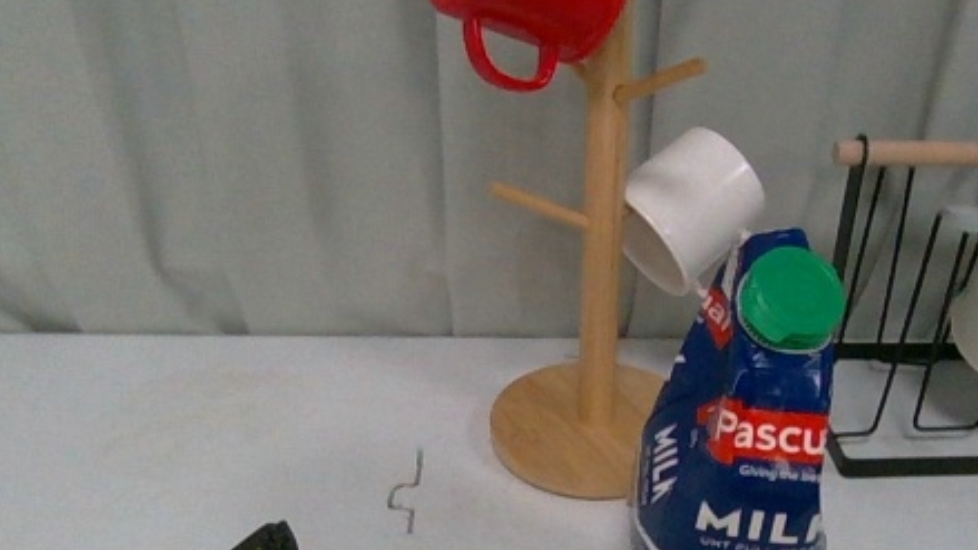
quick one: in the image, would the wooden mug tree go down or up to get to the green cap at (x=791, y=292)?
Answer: up
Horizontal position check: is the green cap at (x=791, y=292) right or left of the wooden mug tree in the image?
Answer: right
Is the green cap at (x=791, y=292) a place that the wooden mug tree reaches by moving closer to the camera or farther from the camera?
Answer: closer
